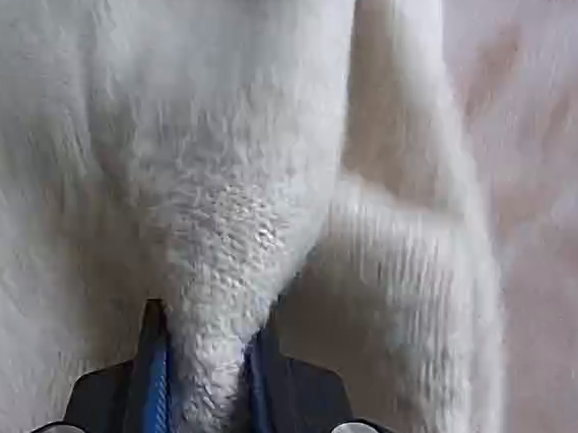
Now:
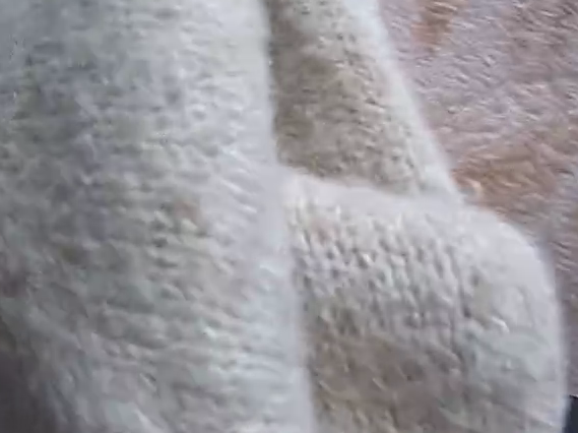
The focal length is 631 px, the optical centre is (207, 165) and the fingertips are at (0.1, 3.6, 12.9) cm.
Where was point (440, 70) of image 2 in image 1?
[477, 130]
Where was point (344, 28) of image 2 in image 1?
[417, 98]
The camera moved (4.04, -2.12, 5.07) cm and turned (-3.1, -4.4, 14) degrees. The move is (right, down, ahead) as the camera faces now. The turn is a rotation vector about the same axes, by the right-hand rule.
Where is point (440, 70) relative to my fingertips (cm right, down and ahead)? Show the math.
Match in image 1: (477, 130)
Lens distortion: too large to triangulate
Depth by eye ≈ 11.5 cm
Right of the camera ≈ 4.5 cm
Down from the camera ≈ -1.8 cm
Offset = (right, down, depth) − fingertips = (4.5, -1.8, 11.5) − (0.1, 3.6, 12.9) = (4.4, -5.4, -1.4) cm
Between the fingers? no
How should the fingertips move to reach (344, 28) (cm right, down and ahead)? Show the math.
Match in image 1: (417, 98)
Lens distortion: too large to triangulate
Depth by eye ≈ 11.0 cm
Right of the camera ≈ 2.5 cm
Down from the camera ≈ -2.5 cm
Offset = (right, down, depth) − fingertips = (2.5, -2.5, 11.0) − (0.1, 3.6, 12.9) = (2.4, -6.1, -1.9) cm
Between the fingers? no
